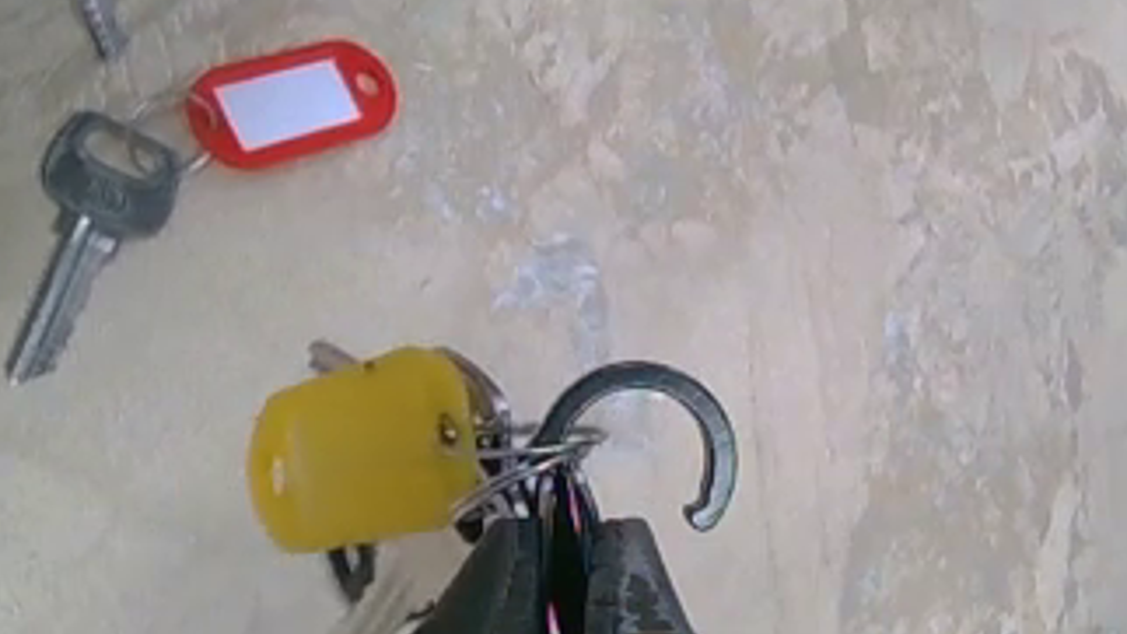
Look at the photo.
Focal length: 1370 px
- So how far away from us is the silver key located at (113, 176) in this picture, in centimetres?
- 26cm or so.
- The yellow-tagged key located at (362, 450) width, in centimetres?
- About 3cm, judging by the image.
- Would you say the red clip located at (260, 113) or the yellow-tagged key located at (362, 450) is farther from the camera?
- That's the red clip.
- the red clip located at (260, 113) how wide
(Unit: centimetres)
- 2cm wide.
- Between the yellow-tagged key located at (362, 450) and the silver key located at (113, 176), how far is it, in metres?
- Somewhere around 0.13m.
